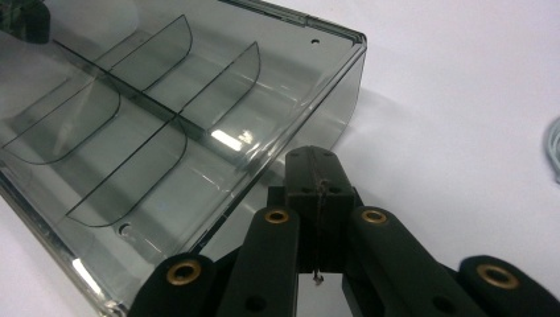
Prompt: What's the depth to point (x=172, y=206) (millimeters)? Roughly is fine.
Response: 135 mm

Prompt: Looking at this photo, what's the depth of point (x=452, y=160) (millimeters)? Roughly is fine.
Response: 135 mm

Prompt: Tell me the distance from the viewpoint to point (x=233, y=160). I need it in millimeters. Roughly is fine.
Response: 146 mm

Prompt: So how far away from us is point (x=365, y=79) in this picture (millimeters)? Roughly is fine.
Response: 169 mm

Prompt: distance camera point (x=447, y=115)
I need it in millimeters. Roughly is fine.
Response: 149 mm

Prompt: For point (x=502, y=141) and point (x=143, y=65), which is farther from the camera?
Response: point (x=143, y=65)

